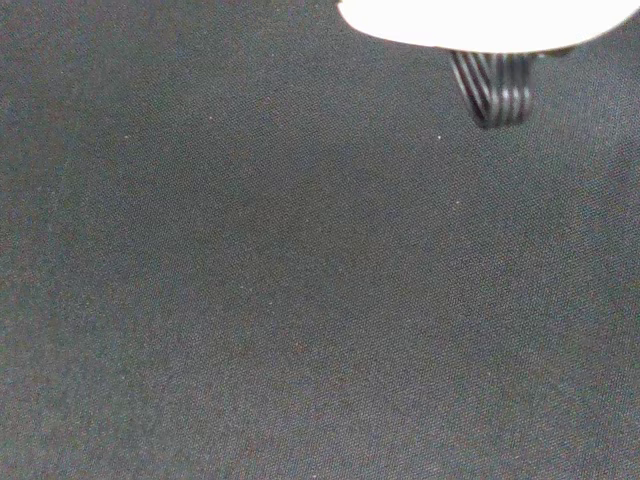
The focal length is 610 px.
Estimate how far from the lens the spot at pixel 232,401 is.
19.3 cm
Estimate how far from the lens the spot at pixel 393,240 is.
19.6 cm
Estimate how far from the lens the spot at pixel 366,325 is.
19.3 cm
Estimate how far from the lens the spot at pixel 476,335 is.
19.1 cm
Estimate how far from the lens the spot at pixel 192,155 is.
20.3 cm
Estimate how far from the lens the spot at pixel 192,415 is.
19.3 cm
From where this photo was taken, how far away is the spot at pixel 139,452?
19.2 cm
